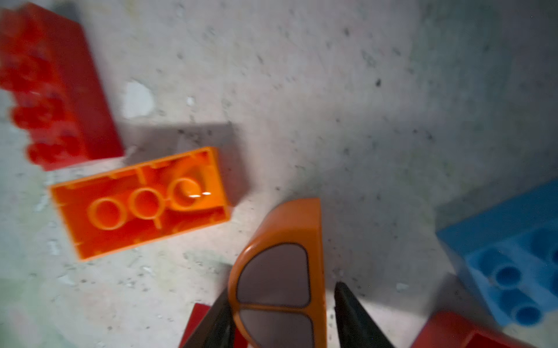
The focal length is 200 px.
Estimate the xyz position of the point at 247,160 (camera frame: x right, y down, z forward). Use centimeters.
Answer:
(-1.7, -0.9, 9.8)

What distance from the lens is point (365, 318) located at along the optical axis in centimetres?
7.0

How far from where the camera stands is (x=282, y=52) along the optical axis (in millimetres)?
85

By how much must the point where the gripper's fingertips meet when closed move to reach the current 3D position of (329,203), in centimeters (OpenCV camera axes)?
(2.3, -4.0, 0.0)

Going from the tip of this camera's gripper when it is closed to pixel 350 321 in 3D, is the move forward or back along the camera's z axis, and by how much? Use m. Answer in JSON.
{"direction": "back", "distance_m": 0.024}

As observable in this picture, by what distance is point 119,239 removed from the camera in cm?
8.7

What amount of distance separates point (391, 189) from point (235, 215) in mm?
78

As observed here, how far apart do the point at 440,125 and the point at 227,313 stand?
11.1cm

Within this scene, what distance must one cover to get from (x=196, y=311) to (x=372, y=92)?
0.481 ft

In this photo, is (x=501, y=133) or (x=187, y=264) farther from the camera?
(x=187, y=264)

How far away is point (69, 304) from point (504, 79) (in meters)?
0.285

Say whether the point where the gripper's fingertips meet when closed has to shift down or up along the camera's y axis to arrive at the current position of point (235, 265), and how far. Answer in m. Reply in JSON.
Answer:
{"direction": "up", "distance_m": 0.020}

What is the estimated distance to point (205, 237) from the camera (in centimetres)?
11.3

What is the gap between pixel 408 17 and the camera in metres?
0.074

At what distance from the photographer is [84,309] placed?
147 millimetres

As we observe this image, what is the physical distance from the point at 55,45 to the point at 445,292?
209mm

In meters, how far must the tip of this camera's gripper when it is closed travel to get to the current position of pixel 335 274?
0.029

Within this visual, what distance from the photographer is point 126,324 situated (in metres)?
0.142

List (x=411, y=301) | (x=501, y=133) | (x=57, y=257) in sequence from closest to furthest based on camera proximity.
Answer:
(x=501, y=133) → (x=411, y=301) → (x=57, y=257)

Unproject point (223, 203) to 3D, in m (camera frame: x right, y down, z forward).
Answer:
(-0.025, 0.010, 0.086)

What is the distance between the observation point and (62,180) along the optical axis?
0.123 meters

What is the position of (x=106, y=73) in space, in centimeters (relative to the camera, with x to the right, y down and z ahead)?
(-9.2, -5.2, 10.2)

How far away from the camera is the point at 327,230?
0.322 feet

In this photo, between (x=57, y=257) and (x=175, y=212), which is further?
(x=57, y=257)

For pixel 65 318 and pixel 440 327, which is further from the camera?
pixel 65 318

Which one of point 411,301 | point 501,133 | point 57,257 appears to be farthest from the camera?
point 57,257

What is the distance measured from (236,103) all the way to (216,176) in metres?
0.034
